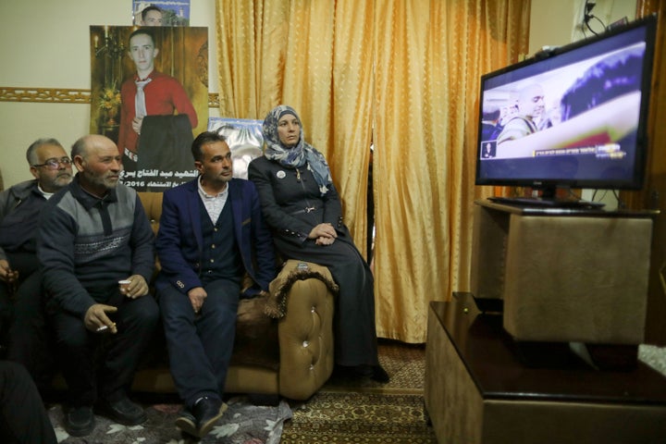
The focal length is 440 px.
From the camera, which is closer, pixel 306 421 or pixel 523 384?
pixel 523 384

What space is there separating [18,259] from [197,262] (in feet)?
2.85

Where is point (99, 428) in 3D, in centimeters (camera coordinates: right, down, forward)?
(-95, 84, 180)

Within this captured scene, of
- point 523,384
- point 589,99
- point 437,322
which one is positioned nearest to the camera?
point 523,384

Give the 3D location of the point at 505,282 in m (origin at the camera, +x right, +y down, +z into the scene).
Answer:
(0.53, 0.19, 1.35)

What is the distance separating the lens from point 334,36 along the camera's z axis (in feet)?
9.07

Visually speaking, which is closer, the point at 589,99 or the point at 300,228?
the point at 589,99

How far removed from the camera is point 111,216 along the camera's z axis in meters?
2.01

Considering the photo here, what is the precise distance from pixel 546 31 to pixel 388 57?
92 centimetres

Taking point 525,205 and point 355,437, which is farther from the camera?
point 355,437

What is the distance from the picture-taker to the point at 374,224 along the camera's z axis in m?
2.89

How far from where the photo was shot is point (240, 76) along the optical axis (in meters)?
2.82

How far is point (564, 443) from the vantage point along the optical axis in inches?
43.2

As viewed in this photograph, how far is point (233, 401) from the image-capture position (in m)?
2.01

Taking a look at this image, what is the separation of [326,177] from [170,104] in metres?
1.19

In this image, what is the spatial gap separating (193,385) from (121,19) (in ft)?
8.03

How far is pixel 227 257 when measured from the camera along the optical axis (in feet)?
7.20

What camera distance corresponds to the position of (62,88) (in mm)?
2957

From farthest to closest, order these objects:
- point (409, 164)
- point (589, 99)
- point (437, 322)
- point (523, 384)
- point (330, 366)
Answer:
point (409, 164), point (330, 366), point (437, 322), point (589, 99), point (523, 384)

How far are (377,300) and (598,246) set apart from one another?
1.74 meters

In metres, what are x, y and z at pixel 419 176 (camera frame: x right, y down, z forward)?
(0.54, -0.29, 2.76)

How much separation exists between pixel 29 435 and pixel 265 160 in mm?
1647

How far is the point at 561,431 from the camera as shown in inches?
43.1
